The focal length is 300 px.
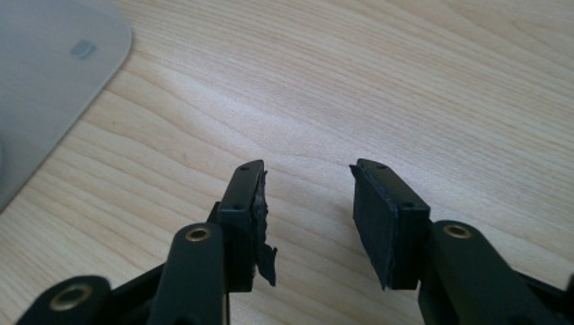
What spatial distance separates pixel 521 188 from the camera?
4.51 inches

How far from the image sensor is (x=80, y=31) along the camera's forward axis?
166 millimetres

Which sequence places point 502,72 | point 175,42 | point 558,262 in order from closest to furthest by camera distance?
point 558,262
point 502,72
point 175,42

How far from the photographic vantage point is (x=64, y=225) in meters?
0.12

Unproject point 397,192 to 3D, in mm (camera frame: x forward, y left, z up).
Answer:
(74, -28, -8)

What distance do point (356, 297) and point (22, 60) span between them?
0.683 ft

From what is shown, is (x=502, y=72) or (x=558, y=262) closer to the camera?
(x=558, y=262)

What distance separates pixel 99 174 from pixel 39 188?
0.091 ft

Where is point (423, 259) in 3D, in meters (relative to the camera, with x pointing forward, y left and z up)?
(0.071, -0.033, -0.024)

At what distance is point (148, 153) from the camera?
13.4 centimetres

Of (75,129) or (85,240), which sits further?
(75,129)

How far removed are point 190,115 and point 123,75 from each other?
0.155ft

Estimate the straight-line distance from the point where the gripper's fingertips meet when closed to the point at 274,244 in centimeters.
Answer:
2.9

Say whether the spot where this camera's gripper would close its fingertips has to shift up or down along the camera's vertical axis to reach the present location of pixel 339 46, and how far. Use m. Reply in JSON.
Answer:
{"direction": "up", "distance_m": 0.065}

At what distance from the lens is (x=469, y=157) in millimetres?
121

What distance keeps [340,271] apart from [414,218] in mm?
50

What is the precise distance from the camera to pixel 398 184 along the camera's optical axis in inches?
3.09

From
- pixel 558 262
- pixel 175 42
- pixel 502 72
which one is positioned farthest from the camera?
pixel 175 42

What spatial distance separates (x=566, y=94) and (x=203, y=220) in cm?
16.5

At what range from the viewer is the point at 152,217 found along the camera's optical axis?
122 millimetres

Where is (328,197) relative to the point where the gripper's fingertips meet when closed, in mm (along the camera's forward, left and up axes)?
(7, -8, -7)

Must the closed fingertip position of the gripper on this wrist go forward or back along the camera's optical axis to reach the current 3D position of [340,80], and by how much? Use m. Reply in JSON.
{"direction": "forward", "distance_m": 0.028}

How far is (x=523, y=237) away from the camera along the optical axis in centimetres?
10.8

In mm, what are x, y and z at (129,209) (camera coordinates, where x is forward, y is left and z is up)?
(124, 67, -20)

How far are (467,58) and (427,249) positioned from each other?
4.43 inches

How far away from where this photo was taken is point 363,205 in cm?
8.8

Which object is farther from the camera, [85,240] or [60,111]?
[60,111]
